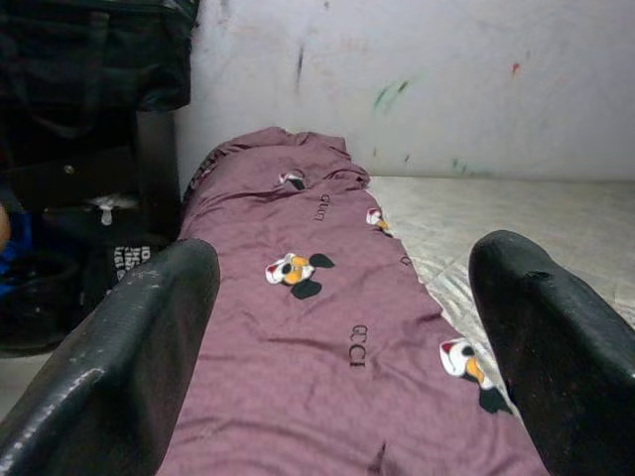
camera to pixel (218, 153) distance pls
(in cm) ~121.5 cm
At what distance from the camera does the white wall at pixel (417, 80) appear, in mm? ~1295 mm
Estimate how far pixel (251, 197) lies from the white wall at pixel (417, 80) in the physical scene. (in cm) ~70.3 cm
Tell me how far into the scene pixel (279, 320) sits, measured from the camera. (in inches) ~23.9 in
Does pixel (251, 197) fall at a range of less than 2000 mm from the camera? yes
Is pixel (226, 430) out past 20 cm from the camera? yes
